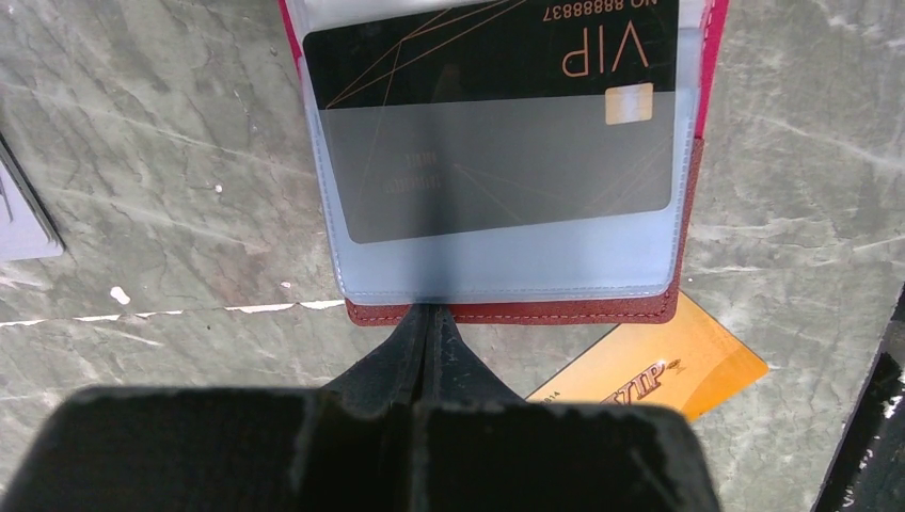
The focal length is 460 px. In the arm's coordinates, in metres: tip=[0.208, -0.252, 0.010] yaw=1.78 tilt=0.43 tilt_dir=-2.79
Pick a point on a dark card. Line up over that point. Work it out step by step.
Dark card: pixel (497, 104)
Spot straight below the gripper: (433, 305)
Offset right in the picture ≈ 0.017 m
Offset up in the picture ≈ 0.066 m
Picture right, in the arm's axes = (cos(yaw), sin(yaw)) = (cos(1.78), sin(1.78)) = (-0.208, 0.978)
Picture up, in the arm's axes = (-sin(yaw), cos(yaw)) = (-0.978, -0.208)
Move = offset right · picture right + offset up · picture up = 0.017 · (-0.208, 0.978) + 0.066 · (-0.978, -0.208) = (-0.068, 0.003) m
Target = tip + move = (0.208, -0.252) + (-0.068, 0.003) = (0.140, -0.249) m
Distance to move = √((-0.068)² + 0.003²) = 0.068 m
Lined up before moving (within 0.02 m)? 0.068 ≥ 0.02, so no
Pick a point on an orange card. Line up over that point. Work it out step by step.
Orange card: pixel (677, 365)
Spot straight below the gripper: (433, 305)
Offset right in the picture ≈ 0.084 m
Offset up in the picture ≈ -0.022 m
Picture right, in the arm's axes = (cos(yaw), sin(yaw)) = (cos(1.78), sin(1.78)) = (-0.208, 0.978)
Picture up, in the arm's axes = (-sin(yaw), cos(yaw)) = (-0.978, -0.208)
Move = offset right · picture right + offset up · picture up = 0.084 · (-0.208, 0.978) + (-0.022) · (-0.978, -0.208) = (0.004, 0.087) m
Target = tip + move = (0.208, -0.252) + (0.004, 0.087) = (0.212, -0.165) m
Distance to move = √(0.004² + 0.087²) = 0.087 m
Lined up before moving (within 0.02 m)? 0.087 ≥ 0.02, so no
